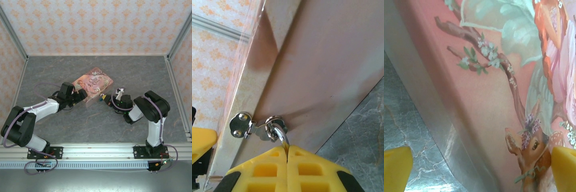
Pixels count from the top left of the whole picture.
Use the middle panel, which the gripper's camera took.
> Estimate depth: the padlock at x=283, y=138. (in cm) Number only.
9.2
> distance from camera to pixel x=232, y=140 (cm)? Number only.
11.5
> the depth at the tin at x=338, y=60 (cm)? Number only.
8.7
> Relative to the camera, is pixel x=250, y=47 nearer than pixel x=317, y=92?
yes
> Compare the depth of pixel x=264, y=109 and pixel x=240, y=9. Which is farther?
pixel x=240, y=9
> Would pixel x=307, y=105 be more than 5.1 cm from the camera in this shot?
yes
